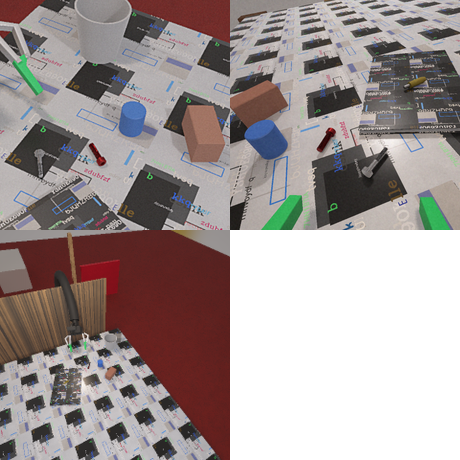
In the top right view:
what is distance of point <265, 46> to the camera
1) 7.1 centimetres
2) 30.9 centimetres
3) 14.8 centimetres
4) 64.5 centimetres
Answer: 4
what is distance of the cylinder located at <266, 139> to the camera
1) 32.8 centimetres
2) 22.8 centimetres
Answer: 2
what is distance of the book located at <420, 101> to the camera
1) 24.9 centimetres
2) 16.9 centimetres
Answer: 1
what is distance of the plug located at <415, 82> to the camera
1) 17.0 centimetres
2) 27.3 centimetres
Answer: 2
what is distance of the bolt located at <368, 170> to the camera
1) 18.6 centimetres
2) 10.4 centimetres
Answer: 1
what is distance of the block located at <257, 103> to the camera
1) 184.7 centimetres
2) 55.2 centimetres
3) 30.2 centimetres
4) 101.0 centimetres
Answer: 3
